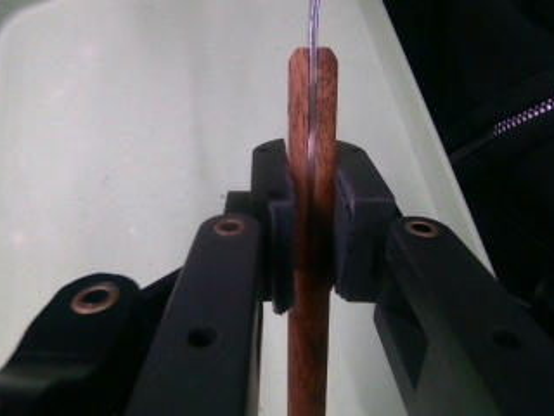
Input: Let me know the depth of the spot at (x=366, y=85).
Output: The depth is 7.9in.
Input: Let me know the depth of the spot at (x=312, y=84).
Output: The depth is 3.5in.
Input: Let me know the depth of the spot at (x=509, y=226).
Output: The depth is 6.9in.
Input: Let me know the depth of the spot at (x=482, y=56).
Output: The depth is 7.4in.
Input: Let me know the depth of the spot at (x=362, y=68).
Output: The depth is 8.1in.
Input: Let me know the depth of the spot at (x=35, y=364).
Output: The depth is 2.0in.
